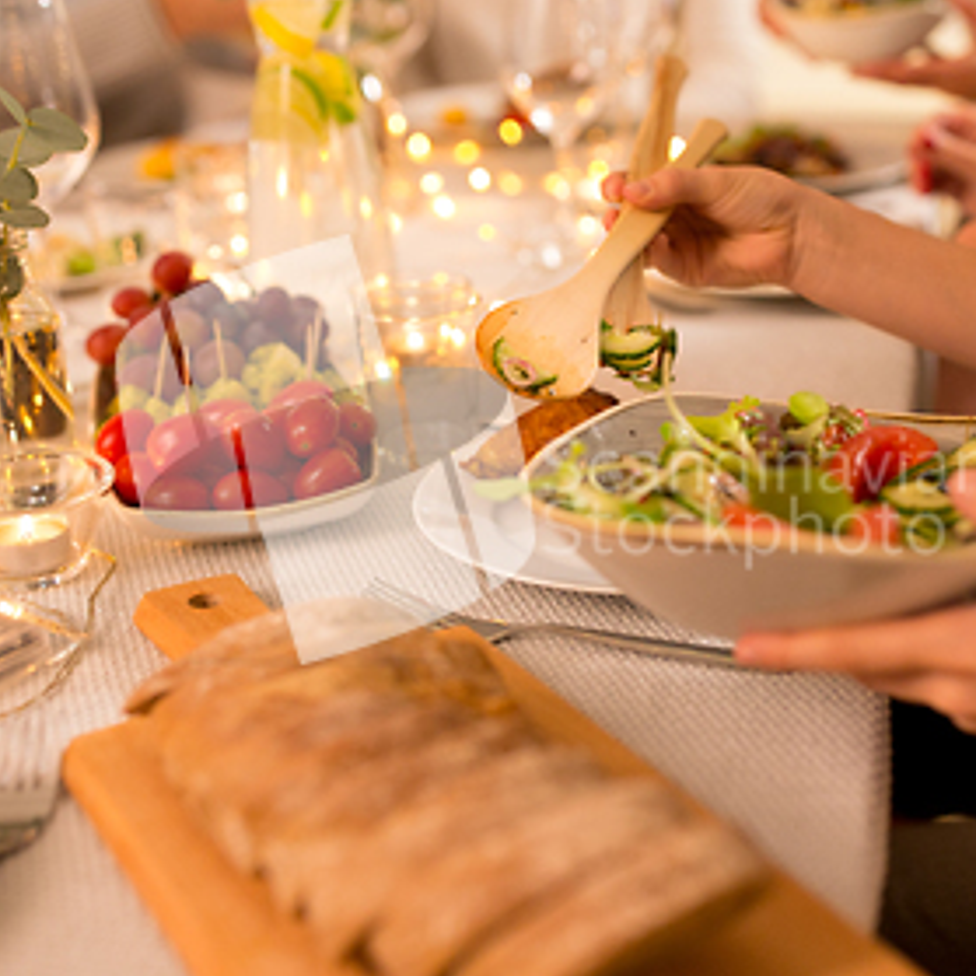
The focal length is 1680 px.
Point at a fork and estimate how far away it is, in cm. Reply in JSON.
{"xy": [547, 627], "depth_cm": 71.9}
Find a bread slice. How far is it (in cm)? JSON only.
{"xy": [512, 876], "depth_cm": 51.3}
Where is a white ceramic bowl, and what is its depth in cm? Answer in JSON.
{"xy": [813, 557], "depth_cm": 58.9}
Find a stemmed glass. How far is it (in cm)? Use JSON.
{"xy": [561, 54], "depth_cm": 135.1}
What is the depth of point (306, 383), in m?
0.818
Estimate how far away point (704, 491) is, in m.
0.659
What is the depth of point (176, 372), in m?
0.820
